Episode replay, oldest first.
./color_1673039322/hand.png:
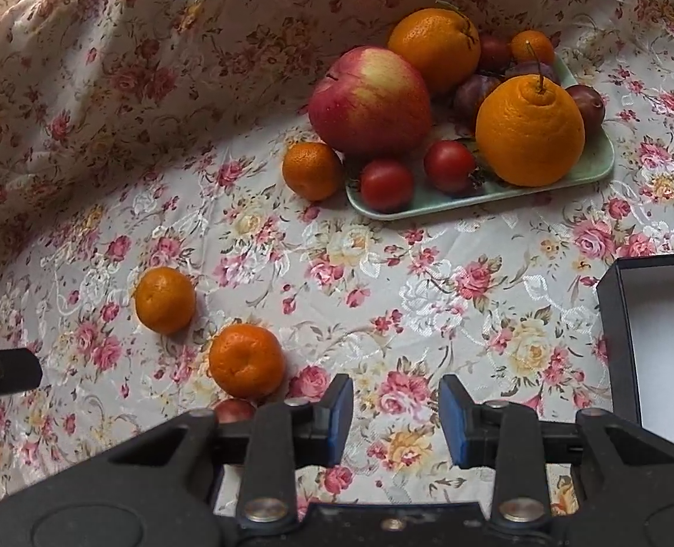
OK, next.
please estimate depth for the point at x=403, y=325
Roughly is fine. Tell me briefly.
0.25 m or so.
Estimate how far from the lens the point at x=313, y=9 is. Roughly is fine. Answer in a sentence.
That's 0.28 m.
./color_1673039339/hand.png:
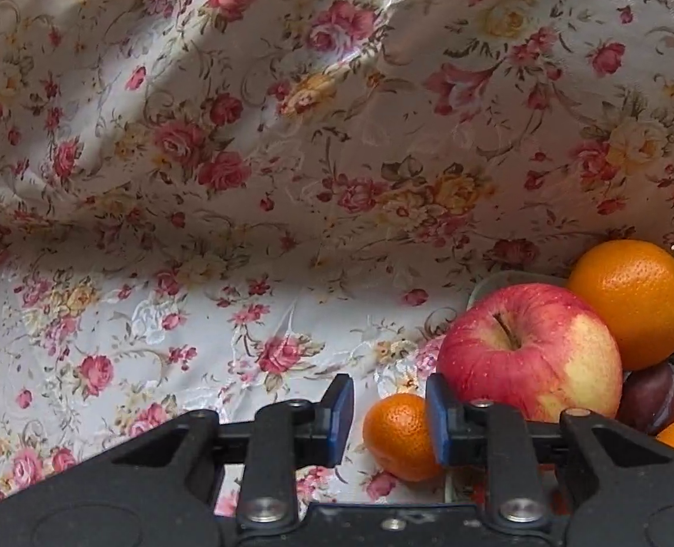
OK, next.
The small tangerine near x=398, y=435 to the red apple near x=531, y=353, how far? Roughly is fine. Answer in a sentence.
My estimate is 0.06 m.
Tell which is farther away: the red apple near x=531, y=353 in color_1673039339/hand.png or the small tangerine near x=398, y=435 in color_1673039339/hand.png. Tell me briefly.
Looks like the small tangerine.
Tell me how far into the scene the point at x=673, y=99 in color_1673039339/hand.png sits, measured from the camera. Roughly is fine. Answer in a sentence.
The camera is 0.14 m from the point at x=673, y=99 in color_1673039339/hand.png.
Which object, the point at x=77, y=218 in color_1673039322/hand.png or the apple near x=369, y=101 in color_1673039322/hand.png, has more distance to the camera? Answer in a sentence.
The point at x=77, y=218 in color_1673039322/hand.png lies farther out.
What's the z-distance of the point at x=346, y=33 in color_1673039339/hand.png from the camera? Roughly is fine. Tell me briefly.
Depth: 0.16 m.
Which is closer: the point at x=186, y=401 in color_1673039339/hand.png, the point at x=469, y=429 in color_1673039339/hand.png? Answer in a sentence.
The closer one is the point at x=469, y=429 in color_1673039339/hand.png.
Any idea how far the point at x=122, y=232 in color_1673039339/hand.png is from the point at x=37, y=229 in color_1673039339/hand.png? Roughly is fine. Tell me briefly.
Roughly 0.08 m in a straight line.
